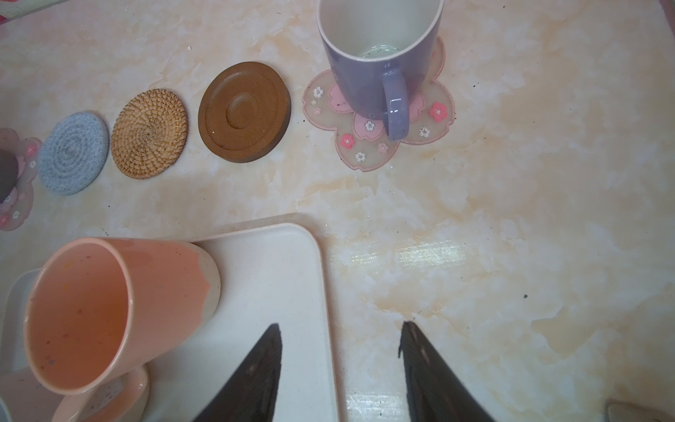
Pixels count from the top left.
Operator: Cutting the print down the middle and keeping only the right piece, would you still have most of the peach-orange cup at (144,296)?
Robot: No.
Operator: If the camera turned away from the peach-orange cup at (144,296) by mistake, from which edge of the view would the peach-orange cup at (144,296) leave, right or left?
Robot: Left.
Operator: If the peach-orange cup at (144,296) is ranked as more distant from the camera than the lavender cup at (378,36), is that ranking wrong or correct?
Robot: Wrong.
